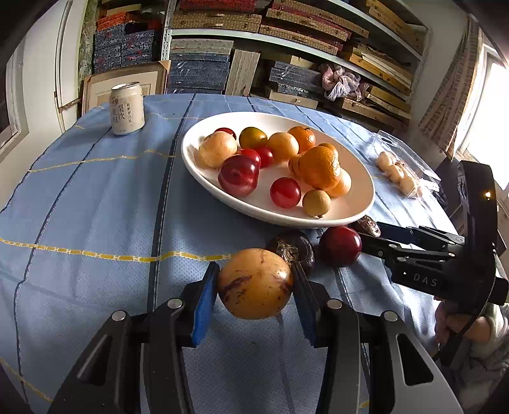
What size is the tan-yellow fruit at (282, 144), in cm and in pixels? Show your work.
Real size ≈ 3.7 cm
Edges: (277, 132), (289, 159)
Apparent size = √((289 - 277)² + (159 - 132)²) = 30 px
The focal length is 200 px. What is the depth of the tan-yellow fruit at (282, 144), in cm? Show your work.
Distance from the camera = focal length · real size / apparent size = 200 · 3.7 / 30 = 24.7 cm
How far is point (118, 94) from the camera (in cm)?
20.8
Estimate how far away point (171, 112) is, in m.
0.360
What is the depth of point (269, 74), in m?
1.019
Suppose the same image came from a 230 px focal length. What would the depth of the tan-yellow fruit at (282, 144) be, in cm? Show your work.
Distance from the camera = focal length · real size / apparent size = 230 · 3.7 / 30 = 28.4 cm
